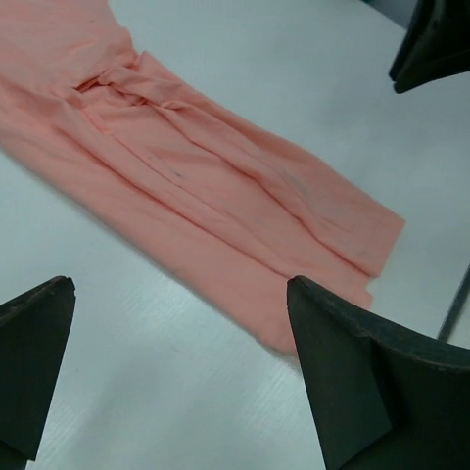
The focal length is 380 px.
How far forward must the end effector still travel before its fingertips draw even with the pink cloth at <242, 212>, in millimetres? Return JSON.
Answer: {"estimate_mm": 192}
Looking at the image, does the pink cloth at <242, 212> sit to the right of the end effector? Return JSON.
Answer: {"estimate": true}
